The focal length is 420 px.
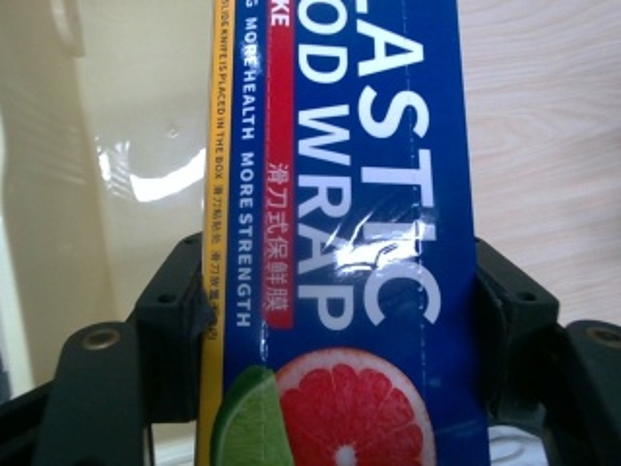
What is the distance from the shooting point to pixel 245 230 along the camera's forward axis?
8.2 centimetres

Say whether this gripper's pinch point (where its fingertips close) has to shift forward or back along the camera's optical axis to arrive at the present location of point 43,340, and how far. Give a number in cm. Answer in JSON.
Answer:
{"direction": "forward", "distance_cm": 9.8}

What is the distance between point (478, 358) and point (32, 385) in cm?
20.7

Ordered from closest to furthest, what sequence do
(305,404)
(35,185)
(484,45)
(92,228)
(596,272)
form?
(305,404) → (35,185) → (92,228) → (484,45) → (596,272)

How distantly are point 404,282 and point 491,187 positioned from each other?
385 mm

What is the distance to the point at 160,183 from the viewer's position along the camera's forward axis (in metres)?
0.35

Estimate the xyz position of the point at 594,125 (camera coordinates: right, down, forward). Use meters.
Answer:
(0.297, -0.113, 0.455)

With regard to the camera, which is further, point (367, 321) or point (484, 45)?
point (484, 45)

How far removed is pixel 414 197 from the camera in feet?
0.29

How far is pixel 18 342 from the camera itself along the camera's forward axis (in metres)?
0.19

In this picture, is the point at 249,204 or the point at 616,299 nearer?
the point at 249,204

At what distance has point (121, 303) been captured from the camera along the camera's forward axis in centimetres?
34.3

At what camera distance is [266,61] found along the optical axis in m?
0.09

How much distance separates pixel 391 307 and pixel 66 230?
0.842 ft

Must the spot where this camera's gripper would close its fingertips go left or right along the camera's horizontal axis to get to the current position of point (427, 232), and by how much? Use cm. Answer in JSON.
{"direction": "right", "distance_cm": 2.0}

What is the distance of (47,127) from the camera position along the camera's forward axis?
10.46 inches

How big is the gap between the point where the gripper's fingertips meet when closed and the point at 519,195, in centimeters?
38.5

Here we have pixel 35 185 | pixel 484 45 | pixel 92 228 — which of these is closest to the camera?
pixel 35 185

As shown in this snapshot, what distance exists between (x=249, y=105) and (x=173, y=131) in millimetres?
297

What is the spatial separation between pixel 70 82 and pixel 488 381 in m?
0.36

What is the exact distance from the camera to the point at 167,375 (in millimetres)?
73

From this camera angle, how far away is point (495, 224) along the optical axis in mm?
430

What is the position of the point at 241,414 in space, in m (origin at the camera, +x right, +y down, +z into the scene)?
(-0.012, 0.032, 0.073)

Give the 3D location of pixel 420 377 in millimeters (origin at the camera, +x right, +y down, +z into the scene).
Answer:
(21, 27, 80)

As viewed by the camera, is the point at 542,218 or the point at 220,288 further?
the point at 542,218

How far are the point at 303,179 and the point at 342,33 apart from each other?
0.03 metres

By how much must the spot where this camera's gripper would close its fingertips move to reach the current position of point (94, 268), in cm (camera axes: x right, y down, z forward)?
(-16.6, 1.9, 19.4)
